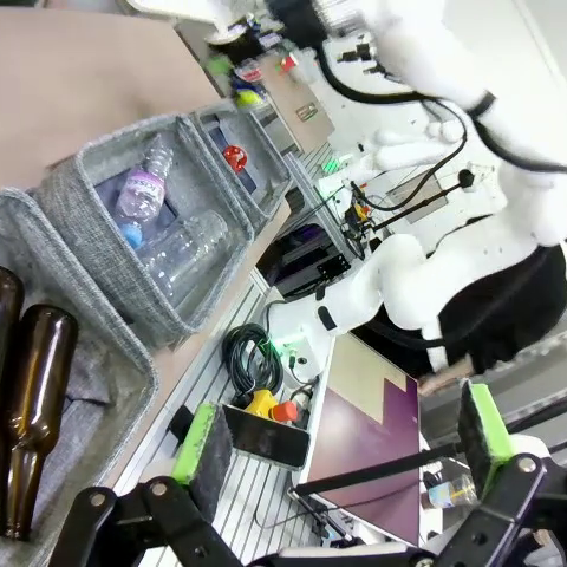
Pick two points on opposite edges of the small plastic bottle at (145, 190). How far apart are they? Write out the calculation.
Physical size ~ 5.4 cm
Opposite edges: (126, 181), (164, 199)
Apparent size = sqrt((164 - 126)**2 + (199 - 181)**2) = 42 px
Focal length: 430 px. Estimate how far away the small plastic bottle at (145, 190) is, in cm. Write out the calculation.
Depth = focal length * physical size / apparent size = 430 * 5.4 / 42 = 55.3 cm
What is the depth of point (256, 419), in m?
0.65
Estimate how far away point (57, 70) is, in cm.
51.8
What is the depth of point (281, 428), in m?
0.65
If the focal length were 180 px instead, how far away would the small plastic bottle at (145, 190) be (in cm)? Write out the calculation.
Depth = focal length * physical size / apparent size = 180 * 5.4 / 42 = 23.1 cm
